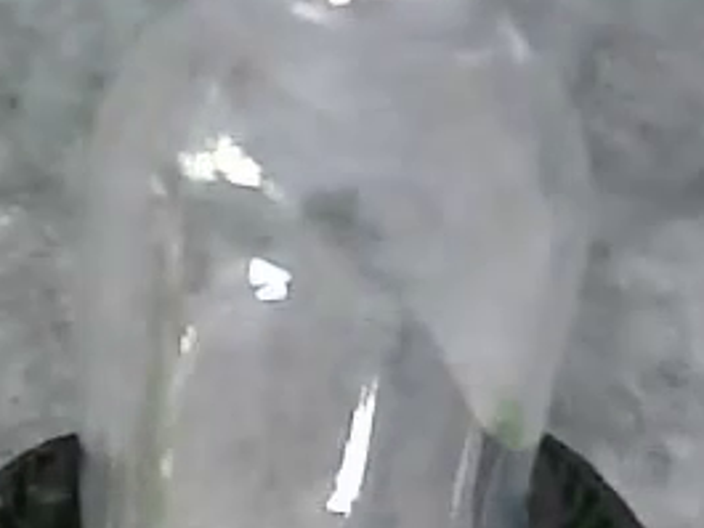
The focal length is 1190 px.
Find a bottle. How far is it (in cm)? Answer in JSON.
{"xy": [336, 232], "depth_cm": 13.9}
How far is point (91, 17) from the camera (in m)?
0.15
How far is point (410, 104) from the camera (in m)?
0.14
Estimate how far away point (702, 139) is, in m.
0.16
